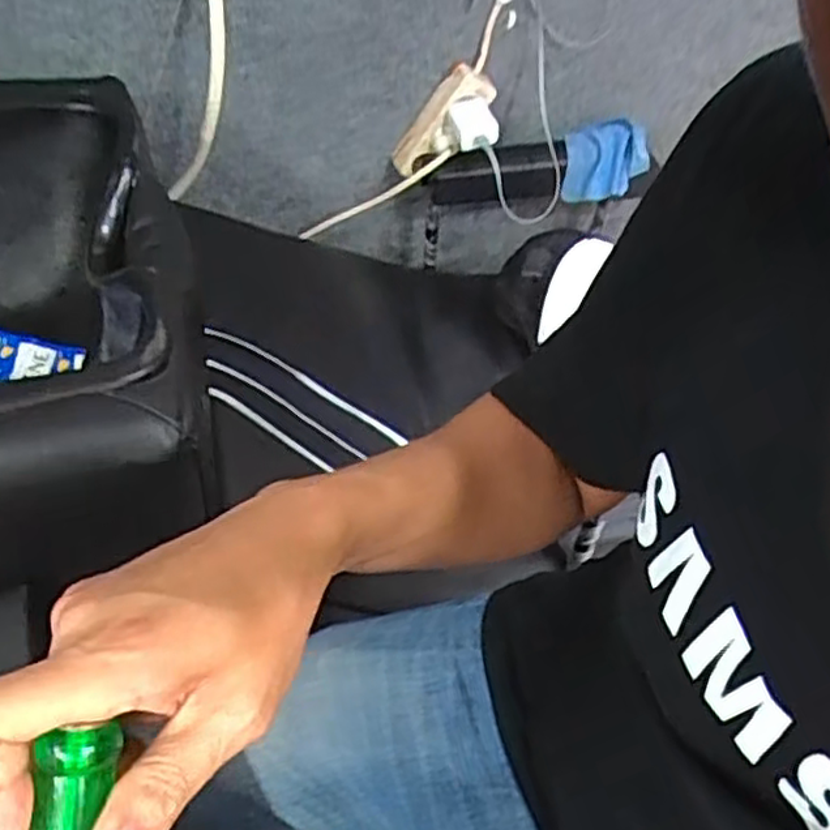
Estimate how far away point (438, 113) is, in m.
1.09
